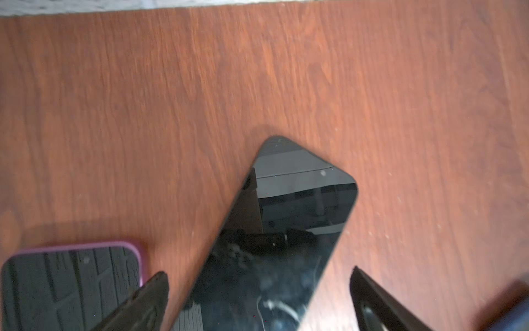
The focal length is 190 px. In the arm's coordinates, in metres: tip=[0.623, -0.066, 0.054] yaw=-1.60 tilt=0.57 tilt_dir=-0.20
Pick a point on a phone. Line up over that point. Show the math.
Phone: at (286, 223)
Where the gripper would land: (255, 253)
Gap right in the image ≈ 0.021 m
Gap up in the image ≈ 0.019 m
Image right, in the arm's axes = (cos(yaw), sin(yaw)) = (cos(-1.60), sin(-1.60)) = (-0.029, -1.000)
Image up, in the arm's axes = (-sin(yaw), cos(yaw)) = (1.000, -0.029)
Move = gap right × image right + gap up × image up = 0.021 × (-0.029, -1.000) + 0.019 × (1.000, -0.029) = (0.018, -0.022) m
New position = tip + move = (0.623, -0.066) + (0.018, -0.022) = (0.641, -0.088) m
Length of the move = √(0.018² + (-0.022)²) = 0.028 m
Already lined up (within 0.02 m)? 0.028 ≥ 0.02, so no
